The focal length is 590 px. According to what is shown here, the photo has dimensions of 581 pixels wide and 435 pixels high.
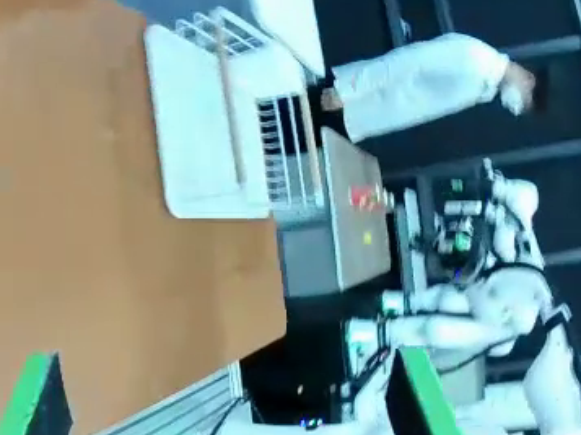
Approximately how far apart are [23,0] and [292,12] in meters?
1.075

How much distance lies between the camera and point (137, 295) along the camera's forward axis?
0.774 metres

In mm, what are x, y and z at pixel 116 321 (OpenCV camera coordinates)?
(-219, 134, 720)

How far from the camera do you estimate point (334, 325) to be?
84.00 inches

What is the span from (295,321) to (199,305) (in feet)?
4.247

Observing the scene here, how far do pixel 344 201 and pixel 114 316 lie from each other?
5.135 feet

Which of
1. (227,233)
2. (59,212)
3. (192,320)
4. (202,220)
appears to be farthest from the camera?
(227,233)

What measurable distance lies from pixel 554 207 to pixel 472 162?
59.9cm

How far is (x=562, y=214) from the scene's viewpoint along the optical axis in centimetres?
342.9

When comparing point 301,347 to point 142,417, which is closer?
point 142,417

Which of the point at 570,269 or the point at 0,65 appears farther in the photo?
the point at 570,269

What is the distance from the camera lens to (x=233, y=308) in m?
1.061

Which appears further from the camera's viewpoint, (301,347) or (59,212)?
(301,347)

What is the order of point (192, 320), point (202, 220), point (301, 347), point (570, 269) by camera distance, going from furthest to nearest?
point (570, 269) > point (301, 347) > point (202, 220) > point (192, 320)

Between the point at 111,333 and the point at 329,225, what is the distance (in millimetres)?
1481

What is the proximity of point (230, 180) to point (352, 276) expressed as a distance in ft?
4.050

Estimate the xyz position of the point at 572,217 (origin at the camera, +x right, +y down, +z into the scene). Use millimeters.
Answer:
(1762, 9, 3408)

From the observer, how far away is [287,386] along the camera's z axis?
2.261 m

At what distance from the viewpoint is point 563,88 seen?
11.200 ft

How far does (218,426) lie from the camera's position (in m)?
1.112

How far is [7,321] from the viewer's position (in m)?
0.540

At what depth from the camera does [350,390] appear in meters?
2.267

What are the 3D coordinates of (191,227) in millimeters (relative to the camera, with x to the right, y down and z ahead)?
(-161, 16, 949)
